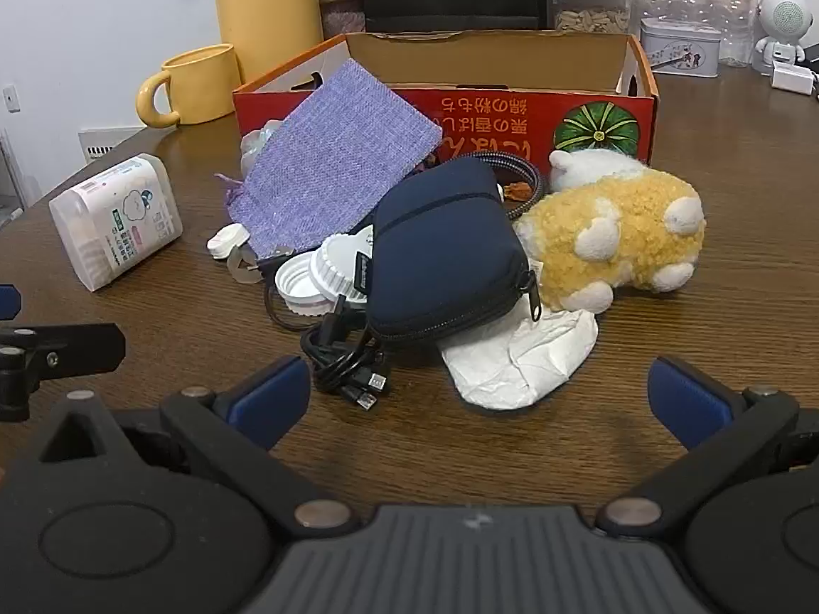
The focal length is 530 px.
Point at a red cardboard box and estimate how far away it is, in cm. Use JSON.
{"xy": [523, 92], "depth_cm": 34.7}
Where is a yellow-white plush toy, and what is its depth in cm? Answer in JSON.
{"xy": [618, 220], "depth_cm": 24.0}
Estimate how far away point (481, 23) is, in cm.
69.1
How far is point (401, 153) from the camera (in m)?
0.334
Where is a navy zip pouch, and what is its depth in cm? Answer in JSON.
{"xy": [448, 259], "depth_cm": 21.9}
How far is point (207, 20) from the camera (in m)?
0.893
